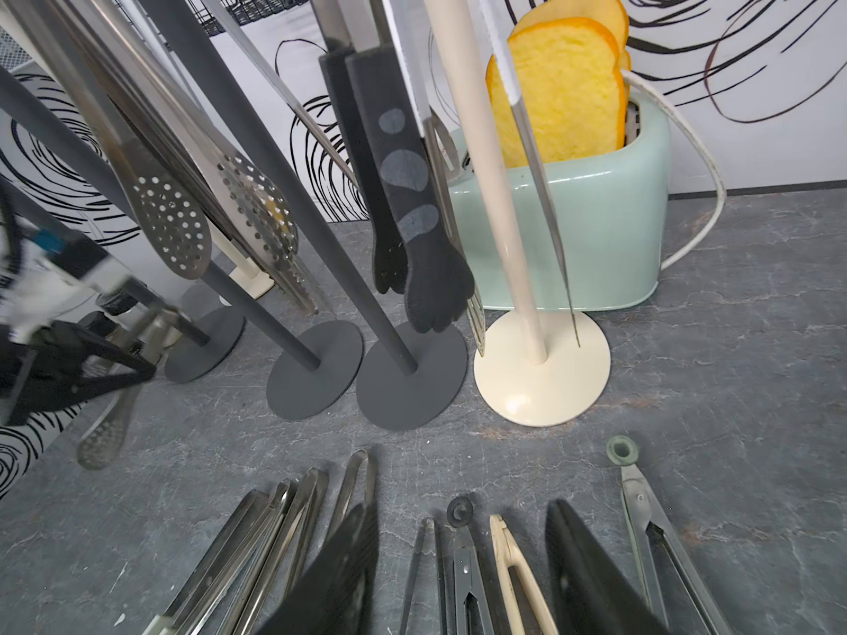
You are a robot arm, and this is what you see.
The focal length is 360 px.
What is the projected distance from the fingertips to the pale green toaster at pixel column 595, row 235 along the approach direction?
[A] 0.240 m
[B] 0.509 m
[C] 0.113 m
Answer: [A] 0.240 m
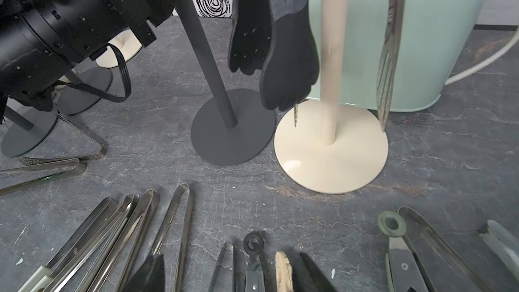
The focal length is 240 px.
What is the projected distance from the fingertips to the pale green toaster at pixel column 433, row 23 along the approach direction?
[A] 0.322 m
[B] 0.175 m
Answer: [B] 0.175 m
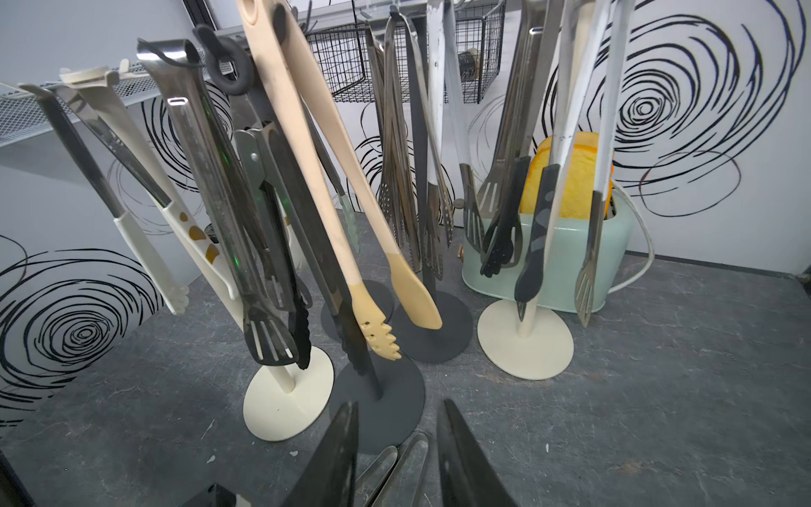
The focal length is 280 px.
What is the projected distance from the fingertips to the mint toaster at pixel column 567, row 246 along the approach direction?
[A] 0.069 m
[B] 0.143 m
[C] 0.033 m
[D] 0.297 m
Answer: [D] 0.297 m
